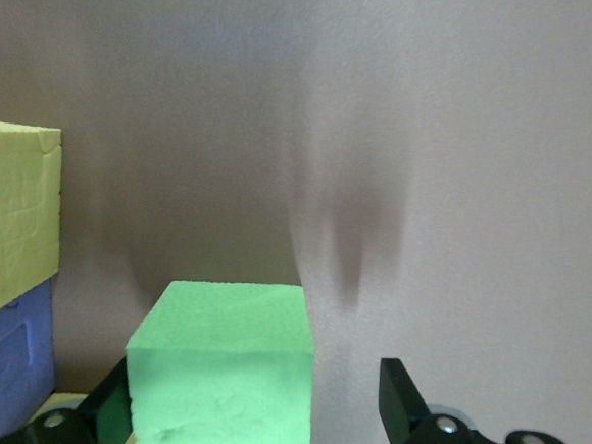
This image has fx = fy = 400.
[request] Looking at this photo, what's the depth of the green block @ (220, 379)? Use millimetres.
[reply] Close to 121 millimetres.
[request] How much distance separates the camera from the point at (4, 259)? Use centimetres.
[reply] 13.7 centimetres.
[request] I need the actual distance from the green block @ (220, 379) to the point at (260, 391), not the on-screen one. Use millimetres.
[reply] I get 13 millimetres.
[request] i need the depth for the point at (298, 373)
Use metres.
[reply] Depth: 0.122 metres.
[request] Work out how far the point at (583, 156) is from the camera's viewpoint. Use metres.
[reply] That's 0.175 metres.
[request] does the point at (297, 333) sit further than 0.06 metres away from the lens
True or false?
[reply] True
